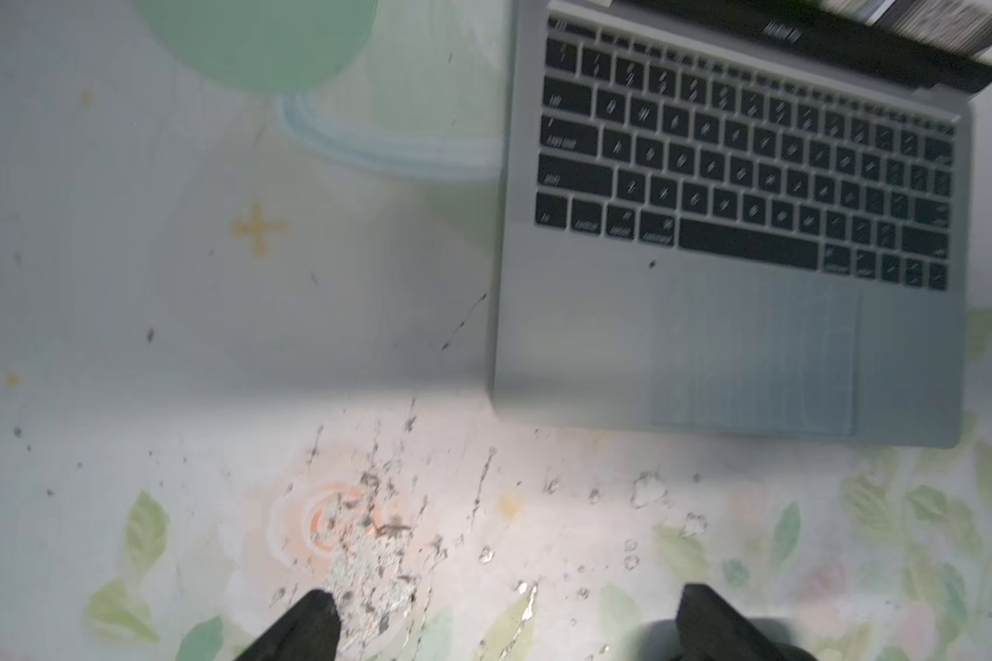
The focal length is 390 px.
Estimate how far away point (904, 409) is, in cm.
24.2
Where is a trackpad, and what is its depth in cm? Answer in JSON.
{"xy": [754, 349], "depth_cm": 22.1}
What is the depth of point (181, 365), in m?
0.170
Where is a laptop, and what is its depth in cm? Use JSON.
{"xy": [735, 242], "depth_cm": 21.8}
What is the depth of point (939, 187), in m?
0.247
